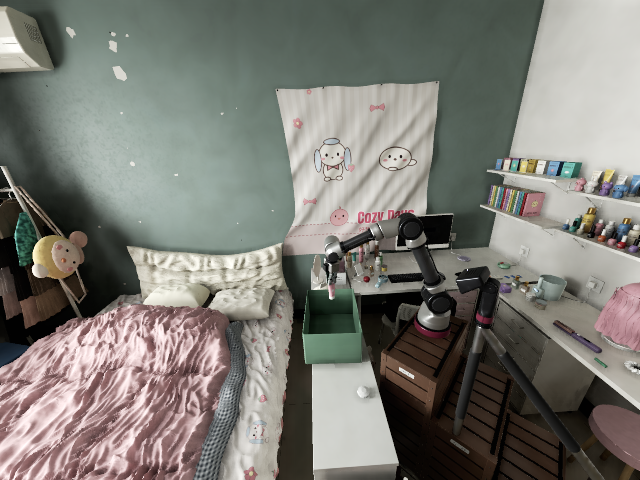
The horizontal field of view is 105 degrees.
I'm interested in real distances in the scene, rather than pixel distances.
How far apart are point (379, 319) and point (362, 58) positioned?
94.87 inches

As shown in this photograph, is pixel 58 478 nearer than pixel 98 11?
Yes

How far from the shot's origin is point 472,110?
2035 mm

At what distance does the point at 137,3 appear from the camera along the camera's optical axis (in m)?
1.70

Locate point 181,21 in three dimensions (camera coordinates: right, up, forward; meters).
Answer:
(-0.990, 1.562, 1.747)

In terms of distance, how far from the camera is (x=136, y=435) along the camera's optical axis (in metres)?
1.16

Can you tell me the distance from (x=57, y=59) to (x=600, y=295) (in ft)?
13.36

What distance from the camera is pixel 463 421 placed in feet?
3.33

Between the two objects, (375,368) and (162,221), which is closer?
(375,368)

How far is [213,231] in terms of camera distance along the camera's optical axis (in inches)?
91.88

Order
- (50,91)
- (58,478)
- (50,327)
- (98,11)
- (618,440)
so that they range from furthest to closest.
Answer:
(50,327) > (50,91) > (98,11) > (618,440) > (58,478)

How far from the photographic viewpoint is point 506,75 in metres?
1.95

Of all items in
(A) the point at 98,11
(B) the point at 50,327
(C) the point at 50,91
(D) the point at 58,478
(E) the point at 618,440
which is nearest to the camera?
(D) the point at 58,478

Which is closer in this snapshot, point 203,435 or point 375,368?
point 203,435

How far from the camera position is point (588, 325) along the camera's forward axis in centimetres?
142.8

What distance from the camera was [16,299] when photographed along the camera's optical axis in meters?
1.98

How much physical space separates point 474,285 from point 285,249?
1.83 m

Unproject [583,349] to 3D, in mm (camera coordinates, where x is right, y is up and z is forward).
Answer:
(1375, -571, 1275)

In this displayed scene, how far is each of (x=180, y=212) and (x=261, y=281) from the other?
982 mm

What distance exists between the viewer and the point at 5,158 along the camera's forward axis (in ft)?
6.66

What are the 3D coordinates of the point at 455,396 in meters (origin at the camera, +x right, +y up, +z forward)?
(0.667, -0.770, 1.202)

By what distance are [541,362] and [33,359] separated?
10.686 feet

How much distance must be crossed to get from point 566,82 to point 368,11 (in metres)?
1.45
